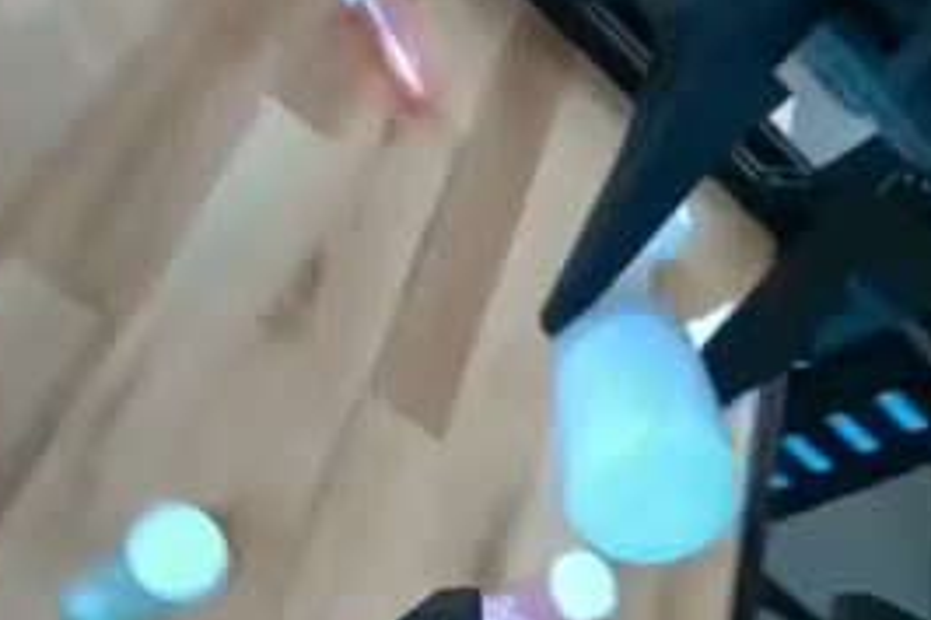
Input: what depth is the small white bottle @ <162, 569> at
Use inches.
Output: The small white bottle @ <162, 569> sits 12.2 in from the camera.
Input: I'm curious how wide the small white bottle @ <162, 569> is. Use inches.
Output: Edge to edge, the small white bottle @ <162, 569> spans 1.0 in.
